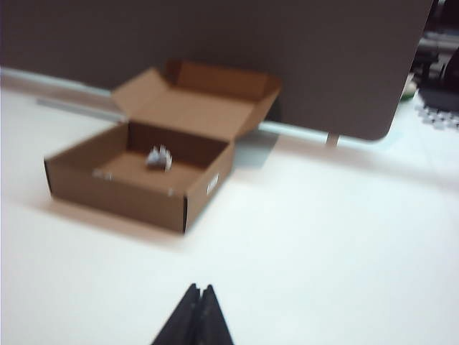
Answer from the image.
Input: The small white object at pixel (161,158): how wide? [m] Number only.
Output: 0.039
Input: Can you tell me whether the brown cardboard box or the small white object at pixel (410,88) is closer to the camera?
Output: brown cardboard box
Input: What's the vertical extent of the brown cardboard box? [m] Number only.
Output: 0.116
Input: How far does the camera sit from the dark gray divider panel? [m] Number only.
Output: 0.641
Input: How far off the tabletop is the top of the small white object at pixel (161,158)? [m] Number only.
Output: 0.028
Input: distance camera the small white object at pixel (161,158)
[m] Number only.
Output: 0.542
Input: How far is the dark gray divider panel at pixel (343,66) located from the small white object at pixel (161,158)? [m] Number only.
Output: 0.395
